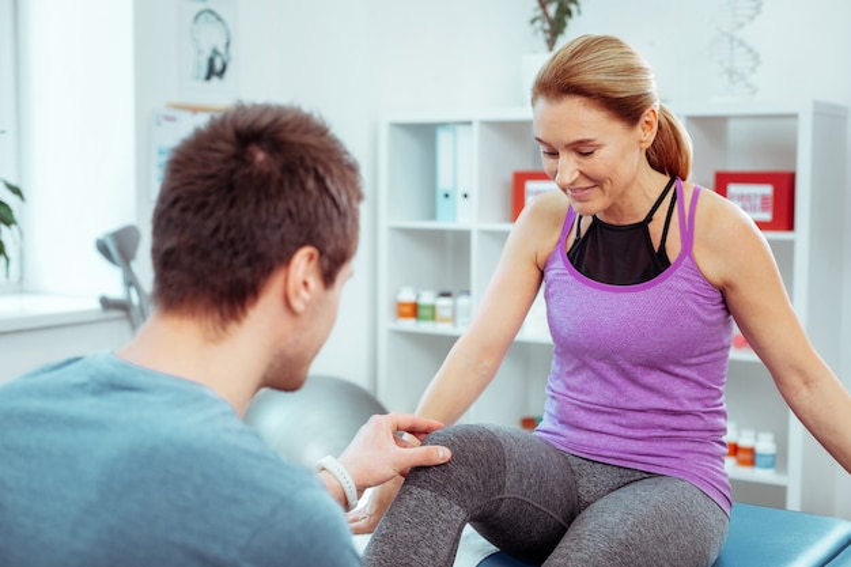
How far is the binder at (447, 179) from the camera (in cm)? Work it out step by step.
Opposite edges: (446, 124), (445, 222)
True span ≈ 25.9 cm
Span in the image = √((446 - 445)² + (222 - 124)²) = 98 px
Focal length ≈ 1140 px
Distance from the camera = focal length × true span / span in the image = 1140 × 25.9 / 98 = 301.3 cm
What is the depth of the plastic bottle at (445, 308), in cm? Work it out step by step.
Opposite edges: (444, 291), (444, 324)
True span ≈ 9.0 cm
Span in the image = 324 - 291 = 33 px
Distance from the camera = focal length × true span / span in the image = 1140 × 9.0 / 33 = 310.9 cm
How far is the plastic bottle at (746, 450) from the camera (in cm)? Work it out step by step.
Opposite edges: (746, 429), (744, 467)
True span ≈ 9.0 cm
Span in the image = √((746 - 744)² + (467 - 429)²) = 38 px
Distance from the camera = focal length × true span / span in the image = 1140 × 9.0 / 38 = 270.0 cm
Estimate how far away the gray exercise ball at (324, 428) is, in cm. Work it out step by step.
Opposite edges: (279, 454), (358, 385)
True span ≈ 24.6 cm
Span in the image = √((358 - 279)² + (454 - 385)²) = 105 px
Distance from the camera = focal length × true span / span in the image = 1140 × 24.6 / 105 = 267.1 cm
